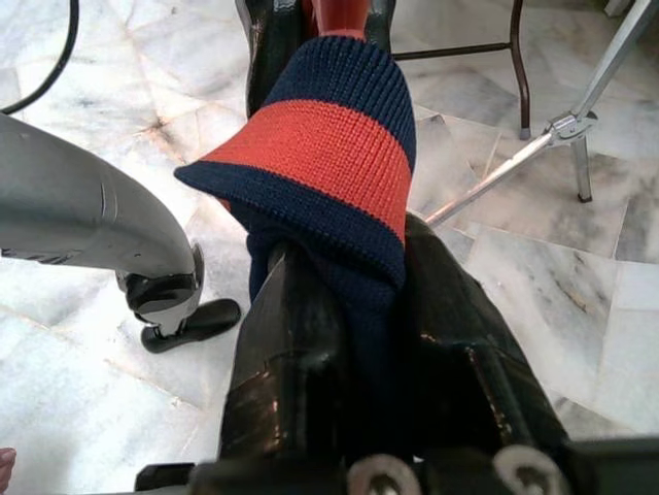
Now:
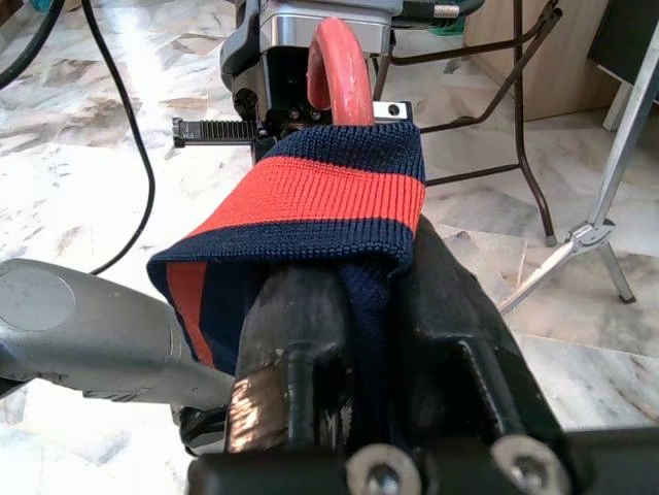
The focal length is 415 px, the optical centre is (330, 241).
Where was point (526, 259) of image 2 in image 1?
[497, 150]
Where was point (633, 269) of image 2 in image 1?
[596, 170]
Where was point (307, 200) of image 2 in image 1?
moved
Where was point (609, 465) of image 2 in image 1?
on the gripper
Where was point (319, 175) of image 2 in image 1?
moved
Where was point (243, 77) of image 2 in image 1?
out of view
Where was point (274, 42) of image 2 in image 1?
out of view
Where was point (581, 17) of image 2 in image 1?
out of view
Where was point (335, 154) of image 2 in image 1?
moved
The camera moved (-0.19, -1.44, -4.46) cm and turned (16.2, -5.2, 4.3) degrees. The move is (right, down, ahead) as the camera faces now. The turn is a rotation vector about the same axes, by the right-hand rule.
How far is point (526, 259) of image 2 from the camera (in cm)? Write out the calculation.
Same point in image 1: (497, 150)
Lens distortion: small
Corrected for the turn = (497, 150) rotated by (-16.2, 5.2, -4.3) degrees = (535, 254)
Parallax in x = 535 - 526 = 9 px, too small to triangulate
Depth: about 109.1 cm
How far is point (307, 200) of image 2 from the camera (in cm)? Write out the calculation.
Same point in image 1: it moved, so can't triangulate
Depth: about 7.2 cm
